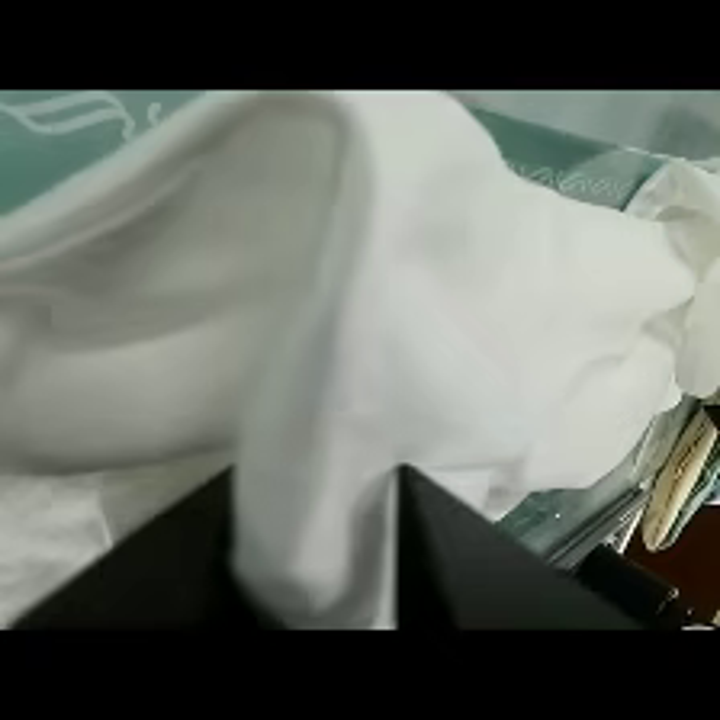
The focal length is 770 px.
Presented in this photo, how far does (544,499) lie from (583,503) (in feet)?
0.378

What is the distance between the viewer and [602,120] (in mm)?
338

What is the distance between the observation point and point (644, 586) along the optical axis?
2.123 feet

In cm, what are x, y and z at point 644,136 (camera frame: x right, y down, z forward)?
(15.2, -11.7, 38.1)

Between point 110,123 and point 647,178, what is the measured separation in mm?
322

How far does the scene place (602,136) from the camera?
0.346m

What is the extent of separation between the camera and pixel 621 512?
0.752 metres

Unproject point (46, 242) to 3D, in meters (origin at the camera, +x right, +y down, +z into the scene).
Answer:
(-0.058, -0.026, 0.155)

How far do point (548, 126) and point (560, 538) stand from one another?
419 mm

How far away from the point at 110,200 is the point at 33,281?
0.074 feet

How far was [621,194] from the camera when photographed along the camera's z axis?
38.8 centimetres

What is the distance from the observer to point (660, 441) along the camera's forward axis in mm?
804

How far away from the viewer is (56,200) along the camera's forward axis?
15.5 centimetres

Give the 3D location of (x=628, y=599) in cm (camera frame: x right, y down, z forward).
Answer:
(24.5, 19.0, 64.5)

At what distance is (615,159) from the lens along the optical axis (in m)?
0.365

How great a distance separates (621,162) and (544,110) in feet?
0.312

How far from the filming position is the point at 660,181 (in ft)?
1.322
